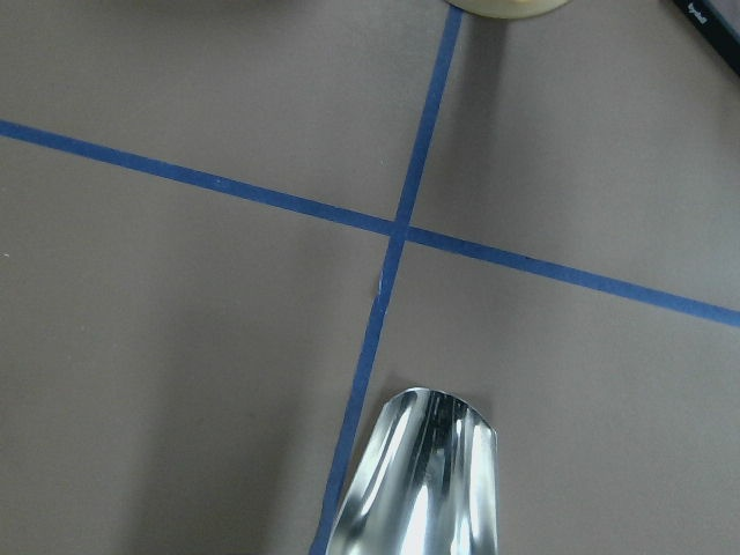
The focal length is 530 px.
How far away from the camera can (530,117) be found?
360 mm

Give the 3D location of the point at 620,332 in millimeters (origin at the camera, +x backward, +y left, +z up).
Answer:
(-351, -163, -37)

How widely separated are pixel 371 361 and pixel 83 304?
18.8 centimetres

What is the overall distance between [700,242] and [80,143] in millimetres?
415

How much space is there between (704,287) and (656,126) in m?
0.113

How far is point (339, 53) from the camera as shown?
14.16 inches

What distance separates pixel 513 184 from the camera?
1.170ft

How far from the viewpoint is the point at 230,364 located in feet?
1.120

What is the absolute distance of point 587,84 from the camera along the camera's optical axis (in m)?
0.363

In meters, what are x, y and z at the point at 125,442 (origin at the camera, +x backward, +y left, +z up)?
(-0.336, 0.155, -0.105)

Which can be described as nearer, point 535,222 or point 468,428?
point 468,428

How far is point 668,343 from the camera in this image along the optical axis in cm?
35.1

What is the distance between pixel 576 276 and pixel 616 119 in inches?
4.39

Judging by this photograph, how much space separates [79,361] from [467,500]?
0.840 feet

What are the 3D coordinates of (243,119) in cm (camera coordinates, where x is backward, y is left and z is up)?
(-35.4, 8.5, 10.3)

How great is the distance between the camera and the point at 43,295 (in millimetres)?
341

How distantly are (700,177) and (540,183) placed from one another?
110 millimetres

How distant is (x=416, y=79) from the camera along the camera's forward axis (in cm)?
36.0

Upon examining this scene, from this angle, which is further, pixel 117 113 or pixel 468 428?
pixel 117 113

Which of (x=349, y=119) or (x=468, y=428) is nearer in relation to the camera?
(x=468, y=428)

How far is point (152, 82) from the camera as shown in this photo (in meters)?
0.354
